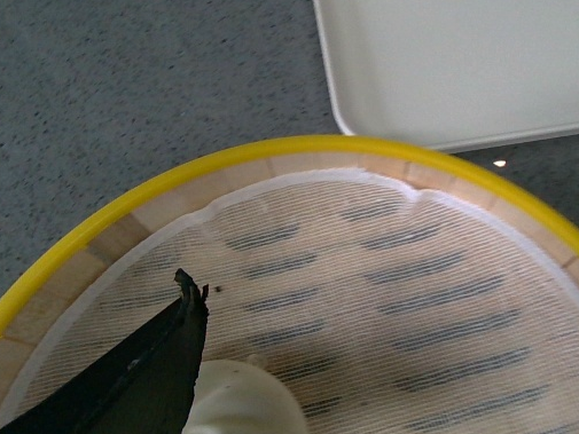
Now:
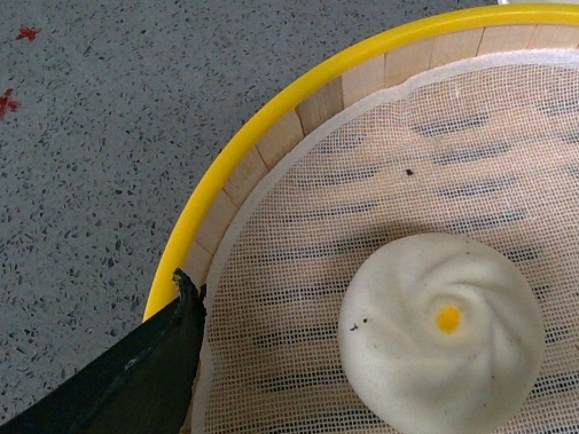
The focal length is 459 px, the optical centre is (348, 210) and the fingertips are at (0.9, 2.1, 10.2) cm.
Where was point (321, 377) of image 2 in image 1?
out of view
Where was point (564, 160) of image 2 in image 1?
[363, 268]
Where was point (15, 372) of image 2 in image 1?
out of view
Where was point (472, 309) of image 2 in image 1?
out of view
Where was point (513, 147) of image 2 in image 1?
[317, 257]
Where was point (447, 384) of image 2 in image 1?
out of view
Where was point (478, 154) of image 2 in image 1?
[284, 266]
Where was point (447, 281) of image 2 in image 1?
[196, 422]
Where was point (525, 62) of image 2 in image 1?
[319, 179]
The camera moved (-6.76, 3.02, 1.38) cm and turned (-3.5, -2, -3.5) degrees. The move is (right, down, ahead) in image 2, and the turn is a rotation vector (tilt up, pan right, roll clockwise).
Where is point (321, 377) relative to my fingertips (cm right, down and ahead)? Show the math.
In image 1: out of view, so can't triangulate
Depth ≈ 14.1 cm
Right of the camera = (x - centre x) × depth / focal length = (321 - 348) × 14.1 / 459 = -0.8 cm
Down from the camera = (y - centre y) × depth / focal length = (377 - 210) × 14.1 / 459 = 5.1 cm
Offset = (right, down, depth) - fingertips = (-0.8, 5.1, 14.1) - (0.9, 2.1, 10.2) = (-1.7, 3.0, 3.9) cm
Would the fingertips close on that exact spot? no
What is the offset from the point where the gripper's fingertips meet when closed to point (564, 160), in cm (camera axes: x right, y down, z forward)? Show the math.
In image 1: (363, 268)
Lens distortion: small
With the camera's turn undone = (363, 268) rotated by (3.5, 2, 3.5) degrees = (376, 241)
Disparity in x = 376 - 564 = -188 px
Pixels from centre = 376 - 348 = 28 px
Depth = (focal length × move right - pixels from centre × move ahead) / disparity = (459 × (-6.76) - 28 × 1.38) / (-188) = (-3102.84 - 38.64) / (-188) = -3141.48 / (-188) = 16.7 cm
Right of the camera = (x - centre x) × depth / focal length = (564 - 348) × 16.7 / 459 = 7.9 cm
Down from the camera = (y - centre y) × depth / focal length = (160 - 210) × 16.7 / 459 = -1.8 cm
Offset = (right, down, depth) - fingertips = (7.9, -1.8, 16.7) - (0.9, 2.1, 10.2) = (7.0, -3.9, 6.5) cm
Would the fingertips close on that exact spot? no
